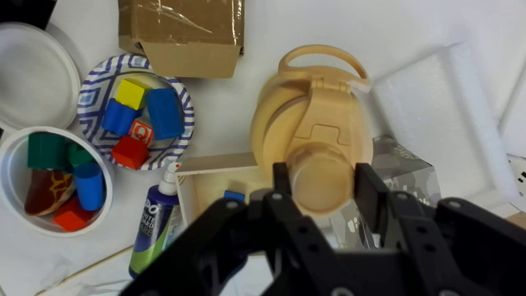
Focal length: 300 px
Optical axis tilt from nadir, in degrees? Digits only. 16
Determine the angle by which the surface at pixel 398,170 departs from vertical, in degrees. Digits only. 2
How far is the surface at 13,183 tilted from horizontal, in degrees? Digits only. 56
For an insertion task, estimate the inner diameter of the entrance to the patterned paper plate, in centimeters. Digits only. 13.4
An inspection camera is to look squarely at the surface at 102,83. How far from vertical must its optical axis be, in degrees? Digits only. 60
